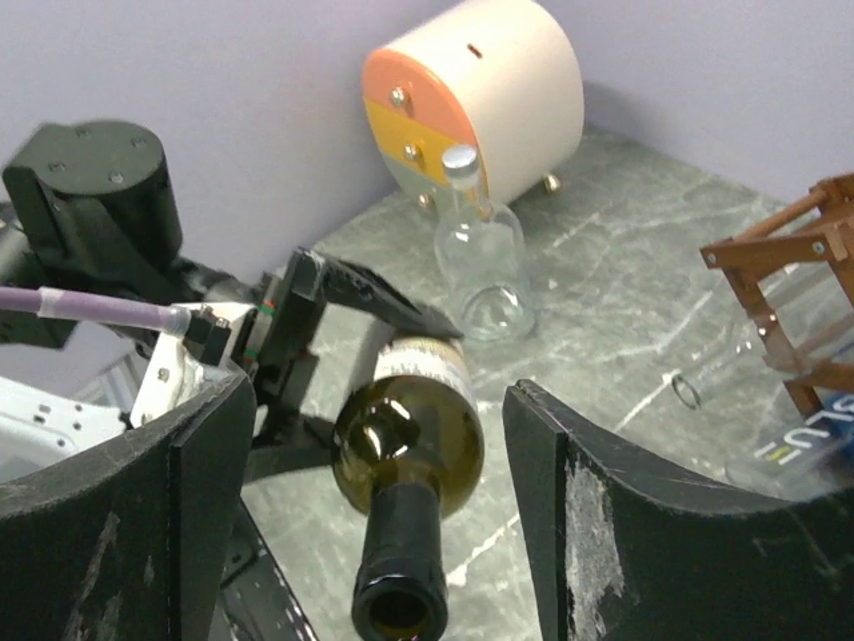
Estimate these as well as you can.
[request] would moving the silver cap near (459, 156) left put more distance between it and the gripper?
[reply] nope
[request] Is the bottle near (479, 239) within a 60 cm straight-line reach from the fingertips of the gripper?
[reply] yep
